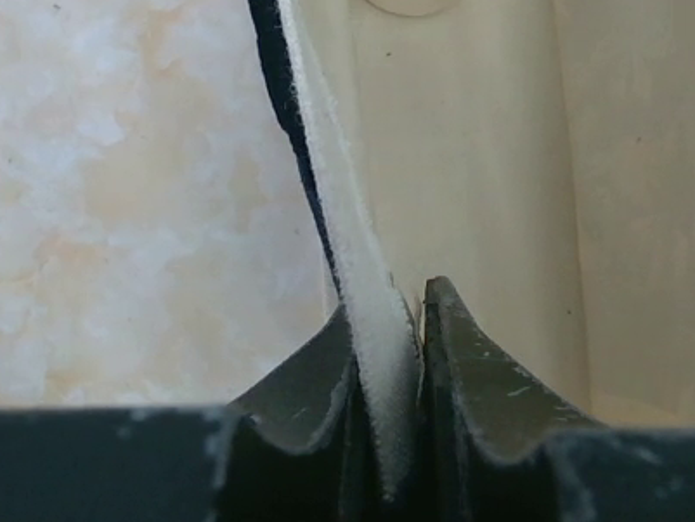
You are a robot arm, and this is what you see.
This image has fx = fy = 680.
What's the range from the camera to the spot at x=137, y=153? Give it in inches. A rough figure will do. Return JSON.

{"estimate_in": 13}

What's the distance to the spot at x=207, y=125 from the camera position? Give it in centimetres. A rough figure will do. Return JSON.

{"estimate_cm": 33}

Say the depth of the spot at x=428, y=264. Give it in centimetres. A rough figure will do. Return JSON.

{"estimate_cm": 33}

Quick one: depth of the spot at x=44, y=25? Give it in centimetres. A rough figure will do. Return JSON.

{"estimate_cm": 33}

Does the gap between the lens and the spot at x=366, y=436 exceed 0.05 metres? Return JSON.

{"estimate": true}

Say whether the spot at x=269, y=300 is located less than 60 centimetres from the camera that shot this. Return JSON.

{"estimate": true}

